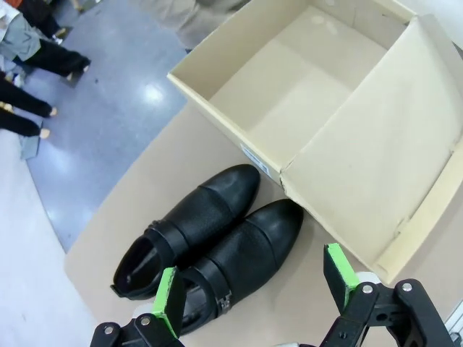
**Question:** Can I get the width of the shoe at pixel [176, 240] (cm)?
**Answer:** 7.9 centimeters

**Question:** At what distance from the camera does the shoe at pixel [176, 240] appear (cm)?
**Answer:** 33.2 centimeters

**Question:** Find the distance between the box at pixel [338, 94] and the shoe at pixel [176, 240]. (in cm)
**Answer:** 34.2 centimeters

